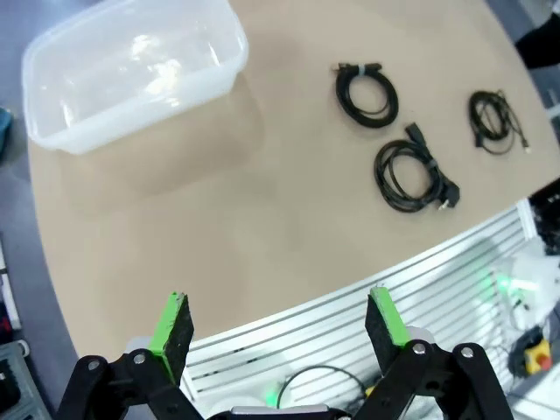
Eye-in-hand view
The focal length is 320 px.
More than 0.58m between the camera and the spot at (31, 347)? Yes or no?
Yes.
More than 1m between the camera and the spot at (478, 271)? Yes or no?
No.
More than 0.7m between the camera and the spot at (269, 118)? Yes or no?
No.
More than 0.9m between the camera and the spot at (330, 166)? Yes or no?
No.
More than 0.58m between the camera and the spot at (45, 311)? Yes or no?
Yes.
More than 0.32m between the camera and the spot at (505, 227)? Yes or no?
Yes.
